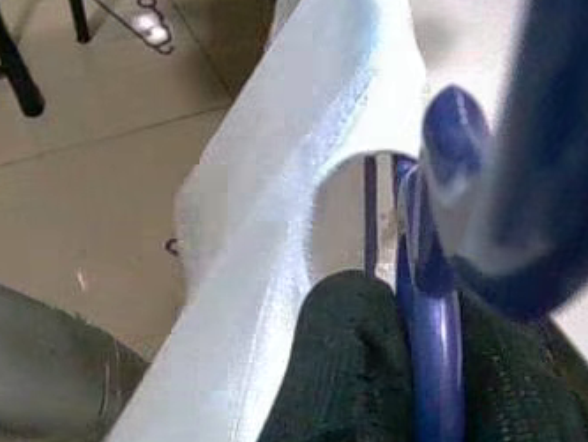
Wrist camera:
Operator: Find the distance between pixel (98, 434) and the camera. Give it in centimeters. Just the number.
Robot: 46.9
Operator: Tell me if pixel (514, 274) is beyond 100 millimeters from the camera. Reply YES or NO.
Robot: NO
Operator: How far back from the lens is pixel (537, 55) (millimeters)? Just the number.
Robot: 61
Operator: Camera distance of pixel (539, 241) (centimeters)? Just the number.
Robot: 6.7
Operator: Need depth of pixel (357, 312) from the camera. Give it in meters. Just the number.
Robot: 0.077
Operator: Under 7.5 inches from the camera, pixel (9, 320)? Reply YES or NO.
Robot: NO
